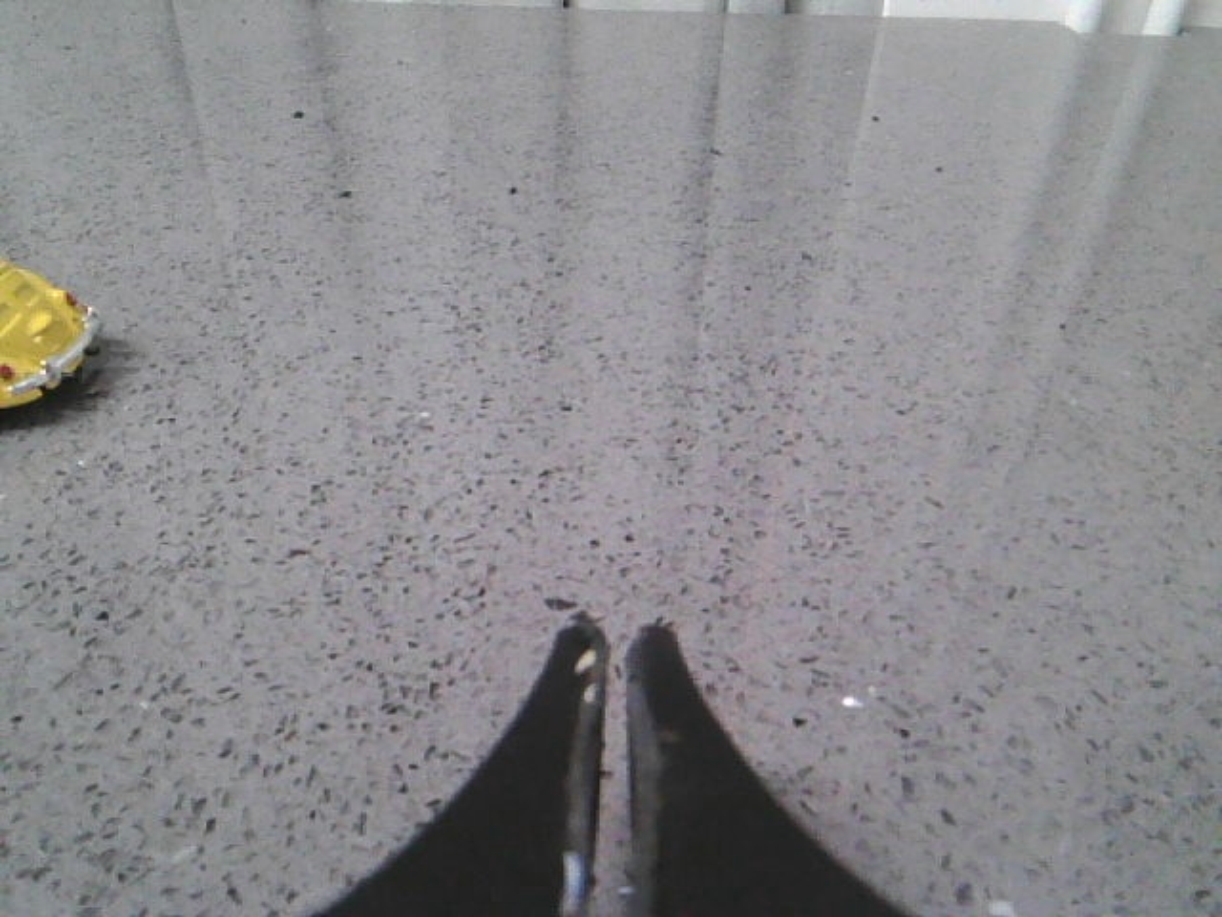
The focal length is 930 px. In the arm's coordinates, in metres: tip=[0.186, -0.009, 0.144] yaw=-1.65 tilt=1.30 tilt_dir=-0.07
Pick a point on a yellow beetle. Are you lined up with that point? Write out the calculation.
Yellow beetle: at (48, 333)
Spot straight below the gripper: (630, 874)
Offset right in the picture ≈ -0.135 m
Offset up in the picture ≈ 0.125 m
Picture right, in the arm's axes = (cos(yaw), sin(yaw)) = (cos(-1.65), sin(-1.65)) = (-0.079, -0.997)
Picture up, in the arm's axes = (-sin(yaw), cos(yaw)) = (0.997, -0.079)
Move = offset right * picture right + offset up * picture up = -0.135 * (-0.079, -0.997) + 0.125 * (0.997, -0.079) = (0.135, 0.125) m
Goal = tip + move = (0.186, -0.009) + (0.135, 0.125) = (0.321, 0.116) m
Distance to move = sqrt(0.135^2 + 0.125^2) = 0.184 m
Lined up (within 0.02 m)? 0.184 >= 0.02, so no
